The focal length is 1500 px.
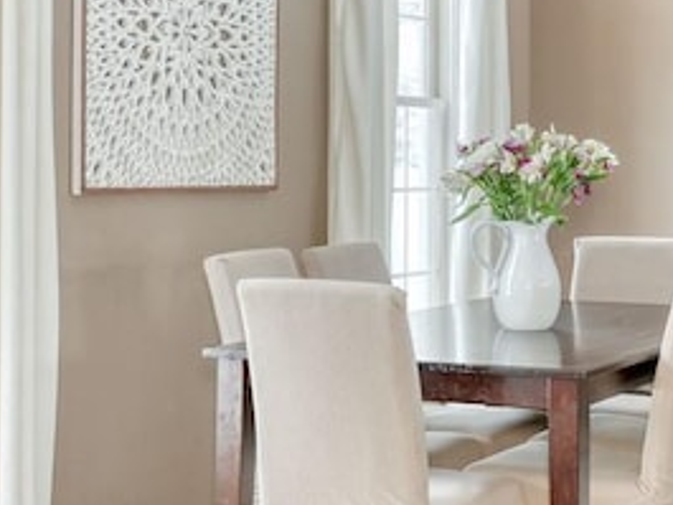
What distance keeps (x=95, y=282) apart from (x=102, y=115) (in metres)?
0.46

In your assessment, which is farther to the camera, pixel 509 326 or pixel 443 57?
pixel 443 57

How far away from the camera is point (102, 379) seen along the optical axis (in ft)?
13.9

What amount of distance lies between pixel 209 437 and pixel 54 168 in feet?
3.68

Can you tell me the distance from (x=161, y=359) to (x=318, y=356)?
4.93 feet

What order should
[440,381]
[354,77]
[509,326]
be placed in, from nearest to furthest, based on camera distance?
[440,381] < [509,326] < [354,77]

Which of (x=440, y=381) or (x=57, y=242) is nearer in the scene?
(x=440, y=381)

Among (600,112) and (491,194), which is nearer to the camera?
(491,194)

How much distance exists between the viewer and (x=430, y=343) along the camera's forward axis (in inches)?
142

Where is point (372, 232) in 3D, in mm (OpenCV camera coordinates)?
(123, -70, 5147)

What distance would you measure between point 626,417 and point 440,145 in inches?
76.4

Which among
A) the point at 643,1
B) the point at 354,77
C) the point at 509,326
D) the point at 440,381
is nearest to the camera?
the point at 440,381

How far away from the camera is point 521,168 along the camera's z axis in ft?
12.7

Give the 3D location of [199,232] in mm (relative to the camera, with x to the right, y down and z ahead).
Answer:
(-408, -63, 4566)

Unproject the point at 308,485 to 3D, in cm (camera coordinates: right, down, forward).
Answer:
(-5, 48, 313)

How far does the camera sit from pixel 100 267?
4210 mm

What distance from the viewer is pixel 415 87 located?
578 centimetres

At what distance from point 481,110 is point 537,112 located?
0.66 metres

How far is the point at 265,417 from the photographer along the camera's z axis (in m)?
3.15

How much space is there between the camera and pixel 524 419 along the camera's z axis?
4.28 meters

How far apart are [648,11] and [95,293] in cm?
300

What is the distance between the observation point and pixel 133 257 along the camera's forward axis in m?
4.32

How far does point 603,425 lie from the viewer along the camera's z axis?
4.07 metres
